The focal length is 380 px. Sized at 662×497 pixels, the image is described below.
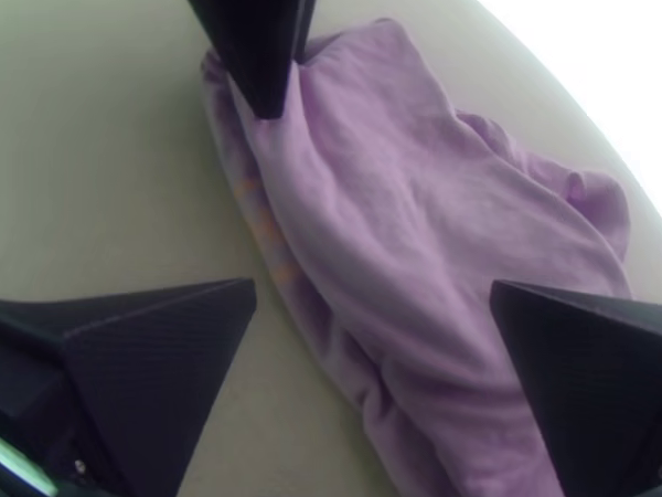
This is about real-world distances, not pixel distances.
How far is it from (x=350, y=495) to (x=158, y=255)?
130 mm

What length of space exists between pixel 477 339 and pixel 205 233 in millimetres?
118

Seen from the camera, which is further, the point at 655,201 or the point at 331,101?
the point at 655,201

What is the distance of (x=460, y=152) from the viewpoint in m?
0.168

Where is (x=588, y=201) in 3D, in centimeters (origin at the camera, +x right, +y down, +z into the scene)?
(13.4, -2.1, 16.5)

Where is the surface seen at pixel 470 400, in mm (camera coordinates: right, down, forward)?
(46, 54, 117)

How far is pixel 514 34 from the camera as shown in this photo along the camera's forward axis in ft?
0.953

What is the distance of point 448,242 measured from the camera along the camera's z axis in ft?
0.469

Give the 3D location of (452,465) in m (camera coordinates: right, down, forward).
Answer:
(0.039, 0.077, 0.112)

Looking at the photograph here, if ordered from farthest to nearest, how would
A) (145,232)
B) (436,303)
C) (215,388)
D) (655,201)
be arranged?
(655,201) → (145,232) → (436,303) → (215,388)

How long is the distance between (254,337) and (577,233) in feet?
0.483

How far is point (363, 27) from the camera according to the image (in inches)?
7.42

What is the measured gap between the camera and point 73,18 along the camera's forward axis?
182 millimetres

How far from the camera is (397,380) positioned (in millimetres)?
128

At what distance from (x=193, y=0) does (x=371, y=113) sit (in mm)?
96

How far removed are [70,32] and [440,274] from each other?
26.6cm

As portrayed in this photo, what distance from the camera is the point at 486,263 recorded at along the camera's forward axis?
0.457ft

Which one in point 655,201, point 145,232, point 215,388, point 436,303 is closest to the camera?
point 215,388

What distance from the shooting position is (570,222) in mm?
146

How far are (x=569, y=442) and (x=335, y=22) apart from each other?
264mm

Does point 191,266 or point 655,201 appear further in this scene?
point 655,201

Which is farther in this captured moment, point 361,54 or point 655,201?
point 655,201

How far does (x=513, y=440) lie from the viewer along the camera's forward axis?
0.110 metres
